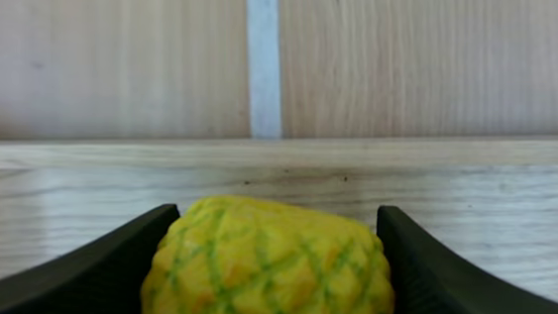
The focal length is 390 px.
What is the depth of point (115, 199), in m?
0.15
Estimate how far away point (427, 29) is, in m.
0.15
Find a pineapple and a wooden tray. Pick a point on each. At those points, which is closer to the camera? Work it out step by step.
Pineapple: pixel (252, 277), depth ~ 7.9 cm
Wooden tray: pixel (544, 211), depth ~ 13.9 cm
Comparison: 7.9 < 13.9
Answer: pineapple
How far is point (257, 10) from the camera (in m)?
0.15
